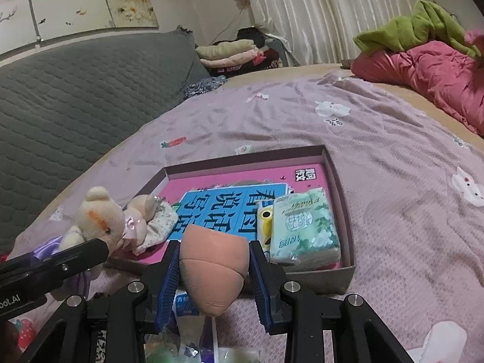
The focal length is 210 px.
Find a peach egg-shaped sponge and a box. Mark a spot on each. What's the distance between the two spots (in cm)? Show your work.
Peach egg-shaped sponge: at (213, 259), depth: about 9.7 cm
Box: at (326, 280), depth: about 13.7 cm
Gap in the image plane: about 9.3 cm
Depth gap = 13.7 - 9.7 = 4.0 cm
Distance = sqrt(gap in the image plane^2 + depth gap^2) = sqrt(9.3^2 + 4.0^2) = 10.1 cm
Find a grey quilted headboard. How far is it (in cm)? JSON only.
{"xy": [46, 143], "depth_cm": 54.1}
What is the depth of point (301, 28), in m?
1.853
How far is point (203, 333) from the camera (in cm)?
13.5
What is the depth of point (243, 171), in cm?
36.0
